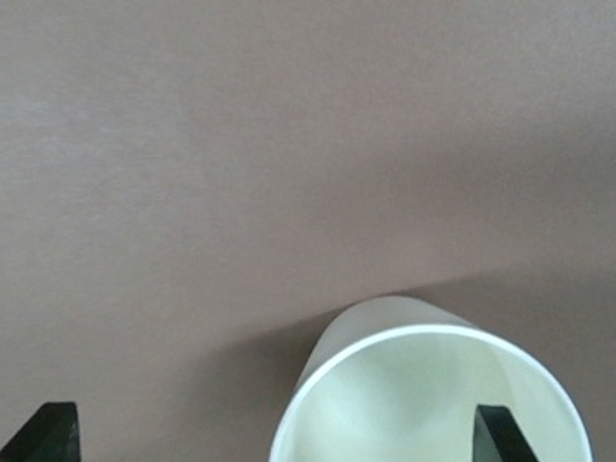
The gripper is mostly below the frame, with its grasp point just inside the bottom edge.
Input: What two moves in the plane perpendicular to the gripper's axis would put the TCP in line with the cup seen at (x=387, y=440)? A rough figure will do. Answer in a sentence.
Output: In the end effector's frame, pointing the fingers straight at the cup seen at (x=387, y=440) calls for a shift of 4 centimeters to the right and 3 centimeters down.
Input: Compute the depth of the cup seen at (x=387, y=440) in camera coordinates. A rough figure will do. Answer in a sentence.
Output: The z-distance from the camera to the cup seen at (x=387, y=440) is 24 centimeters.
